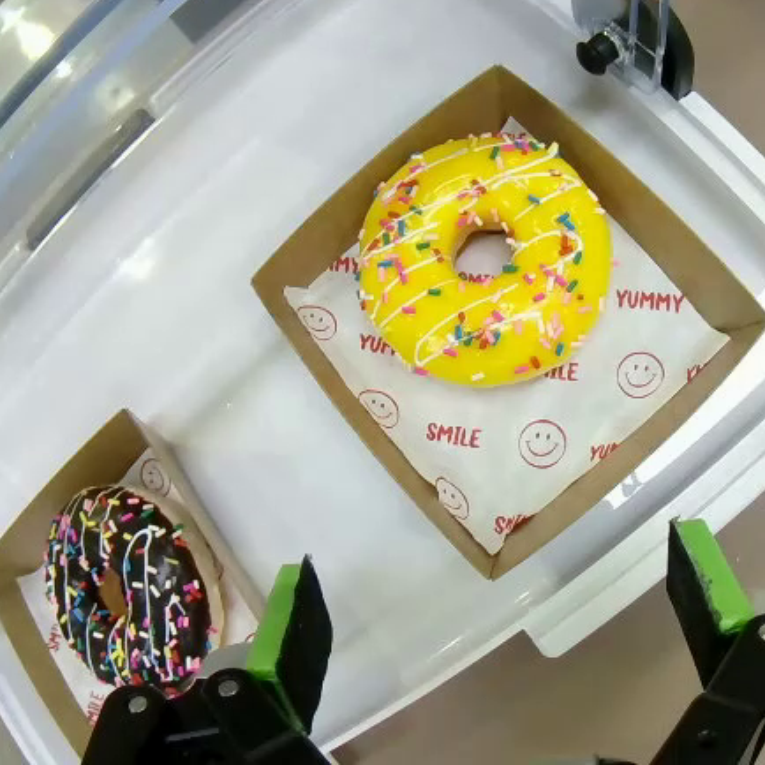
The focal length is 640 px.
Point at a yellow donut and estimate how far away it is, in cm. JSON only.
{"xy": [497, 332], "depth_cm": 21.1}
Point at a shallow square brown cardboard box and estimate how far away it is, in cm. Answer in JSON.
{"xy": [497, 96], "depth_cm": 24.1}
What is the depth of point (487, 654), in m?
0.233
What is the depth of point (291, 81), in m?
0.284
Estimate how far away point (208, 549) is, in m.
0.232
